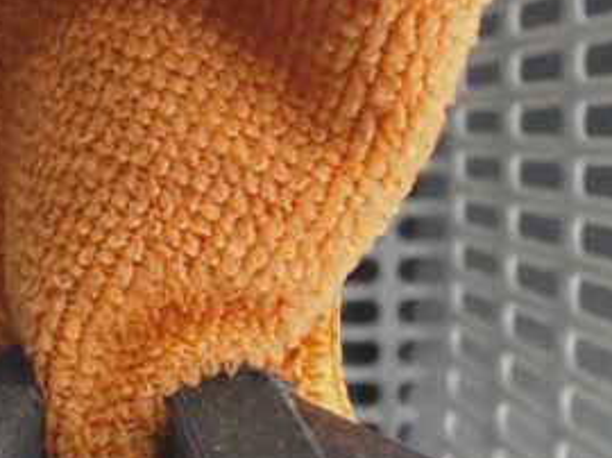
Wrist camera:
Question: Roughly how far is the spot at (513, 100) from the spot at (180, 141) in the actual scene? Round it. Tell me briefly.
Answer: Around 0.31 metres.

Question: Find the real distance, not the image one, between the orange cloth at (141, 62) and the spot at (527, 375). Round it. Tell me briefly.
Answer: Best guess: 0.32 metres.

Question: How far back from the lens is the spot at (112, 397)? Round it. Tell me briefly.
Answer: 0.13 metres from the camera.

Question: For the orange cloth at (141, 62) and the spot at (527, 375), whose distance to the camera is larger? Tell me briefly.
Answer: The spot at (527, 375).

Question: Of the spot at (155, 266) and the spot at (379, 388), which lies nearer to the camera? Tell me briefly.
Answer: I'd say the spot at (155, 266).

Question: between the spot at (180, 141) and the spot at (599, 30) which is further from camera
Tell me briefly.
Answer: The spot at (599, 30) is farther.

Question: What's the depth of the spot at (513, 100) in this frame? Round it. Tell me briefly.
Answer: Looks like 0.43 metres.

